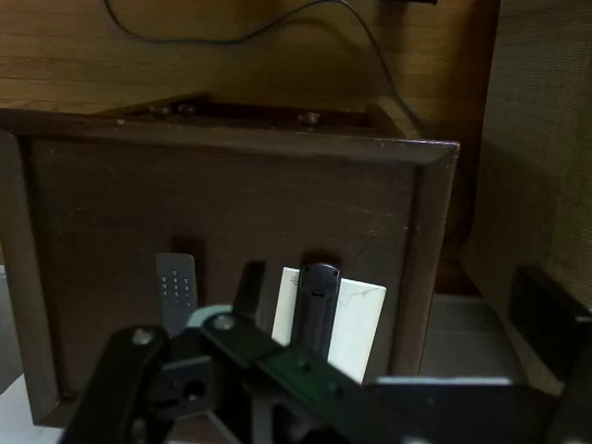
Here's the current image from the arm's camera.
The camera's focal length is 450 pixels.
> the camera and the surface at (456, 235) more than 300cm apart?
No.
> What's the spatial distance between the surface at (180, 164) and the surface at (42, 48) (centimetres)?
Best guess: 90.7cm.
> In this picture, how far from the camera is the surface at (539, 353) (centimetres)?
It's 13.9cm away.
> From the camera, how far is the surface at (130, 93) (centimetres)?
About 117.5cm from the camera.
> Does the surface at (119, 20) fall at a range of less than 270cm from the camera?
Yes.
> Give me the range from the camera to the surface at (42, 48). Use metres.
Somewhere near 1.159m.
